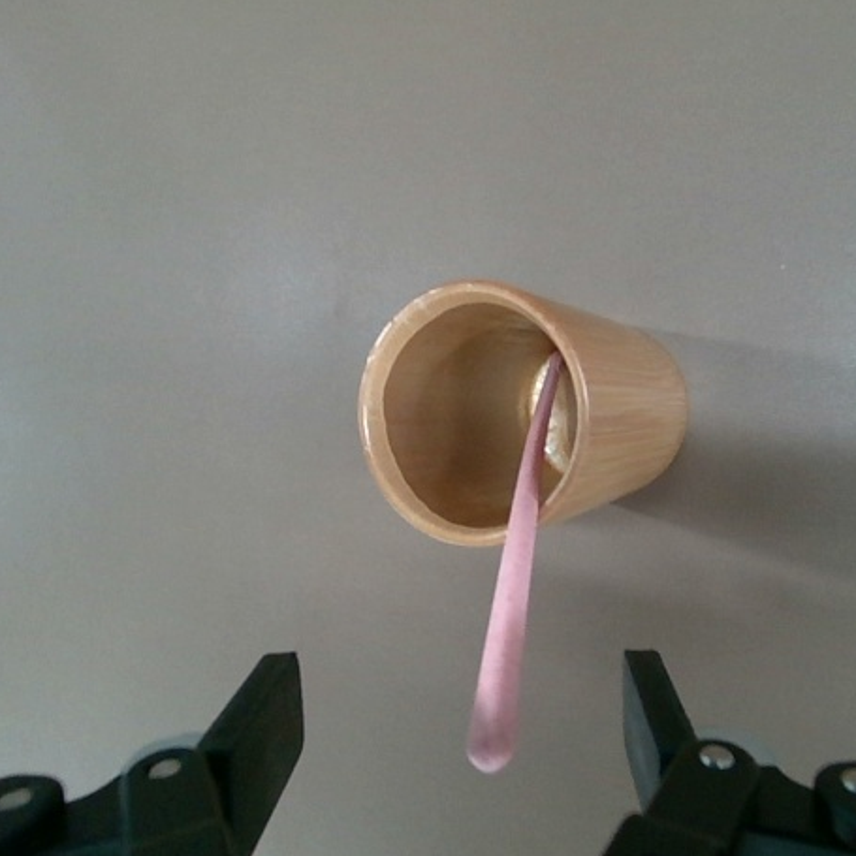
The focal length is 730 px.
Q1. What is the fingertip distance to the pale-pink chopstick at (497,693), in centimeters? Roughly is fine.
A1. 1 centimeter

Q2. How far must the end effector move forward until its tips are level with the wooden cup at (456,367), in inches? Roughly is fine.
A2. 5 inches

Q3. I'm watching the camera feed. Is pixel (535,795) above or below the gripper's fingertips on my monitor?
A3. below

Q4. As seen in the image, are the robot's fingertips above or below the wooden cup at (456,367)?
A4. below

